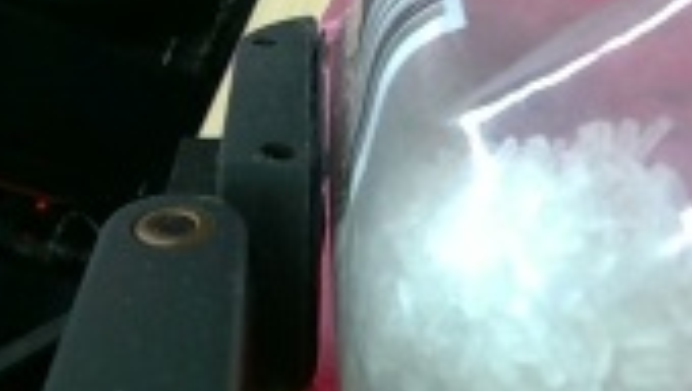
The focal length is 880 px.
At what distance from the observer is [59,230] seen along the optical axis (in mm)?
1807

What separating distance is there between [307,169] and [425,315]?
0.027m

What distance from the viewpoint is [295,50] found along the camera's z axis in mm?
112

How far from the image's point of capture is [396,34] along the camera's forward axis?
0.264ft

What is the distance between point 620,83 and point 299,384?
0.136 ft

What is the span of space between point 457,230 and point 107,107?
1717mm

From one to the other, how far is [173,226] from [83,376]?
0.022 meters

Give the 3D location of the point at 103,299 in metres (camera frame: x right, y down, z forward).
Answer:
(-0.019, 0.008, 0.069)

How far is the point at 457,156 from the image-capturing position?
0.224 ft

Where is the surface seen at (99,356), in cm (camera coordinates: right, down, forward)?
(-1.7, 1.1, 6.3)

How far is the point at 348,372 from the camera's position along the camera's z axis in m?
0.077

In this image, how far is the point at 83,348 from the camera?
6.4 centimetres

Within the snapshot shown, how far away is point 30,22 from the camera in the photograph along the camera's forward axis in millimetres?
1565

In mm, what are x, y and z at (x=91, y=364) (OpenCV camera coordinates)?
(-18, 12, 62)

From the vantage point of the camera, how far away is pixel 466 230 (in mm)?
68

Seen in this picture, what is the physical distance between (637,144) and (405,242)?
0.019 meters

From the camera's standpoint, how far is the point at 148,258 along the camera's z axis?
0.075m
